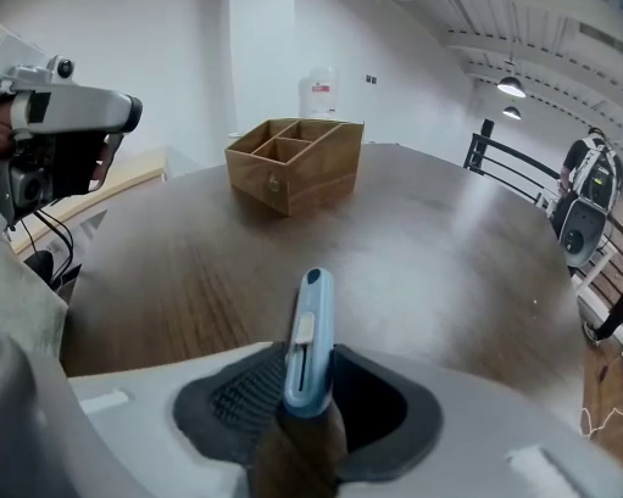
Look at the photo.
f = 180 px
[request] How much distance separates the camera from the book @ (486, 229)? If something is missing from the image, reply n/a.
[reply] n/a
